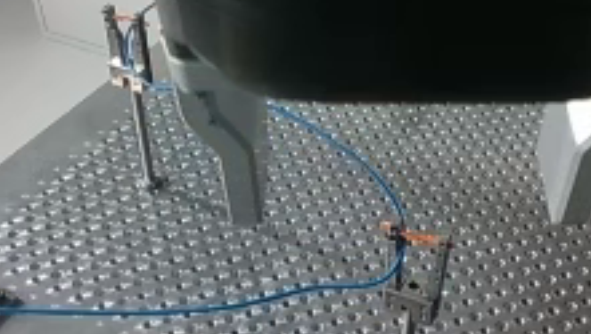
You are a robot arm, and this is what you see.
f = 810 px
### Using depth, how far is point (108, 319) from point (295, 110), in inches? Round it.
11

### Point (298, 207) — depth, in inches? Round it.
27

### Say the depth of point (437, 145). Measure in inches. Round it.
30

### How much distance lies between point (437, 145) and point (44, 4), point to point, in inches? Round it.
66

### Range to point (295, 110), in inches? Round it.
31

